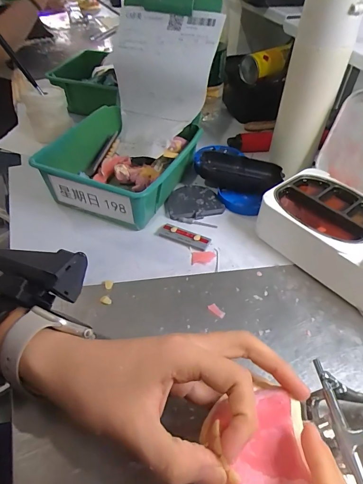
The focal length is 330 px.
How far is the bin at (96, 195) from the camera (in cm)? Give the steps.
Edge pixels: (31, 156), (164, 202)
Real span ≈ 18.9 cm
Span in the image = sqrt((164 - 31)^2 + (202 - 156)^2) = 141 px
Distance = focal length * real span / span in the image = 330 * 18.9 / 141 = 44.2 cm
